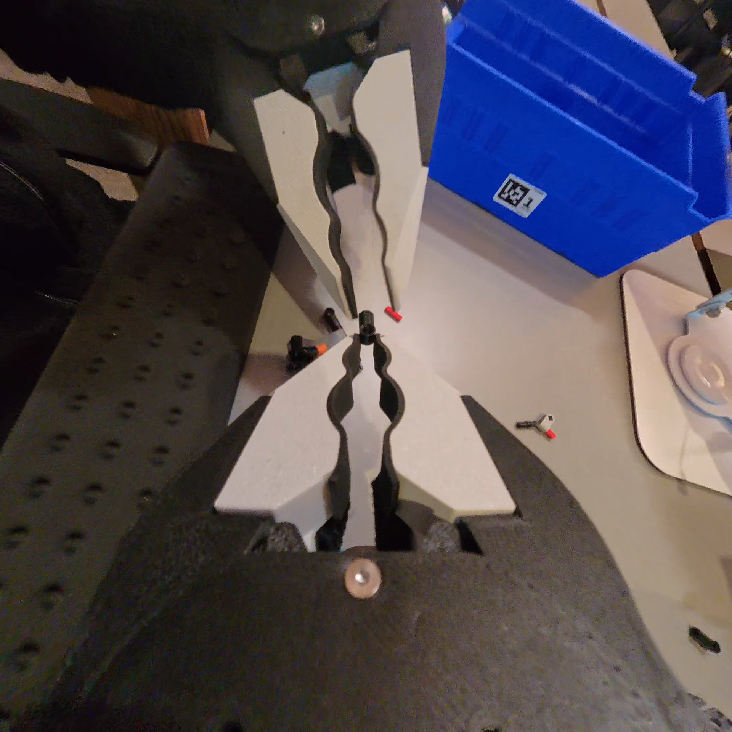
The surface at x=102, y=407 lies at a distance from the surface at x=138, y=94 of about 10.0 inches.
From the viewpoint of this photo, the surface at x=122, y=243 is 8.0 inches away.
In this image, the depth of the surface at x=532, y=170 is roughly 10.7 inches.
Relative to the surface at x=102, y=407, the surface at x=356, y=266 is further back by 3.8 inches.
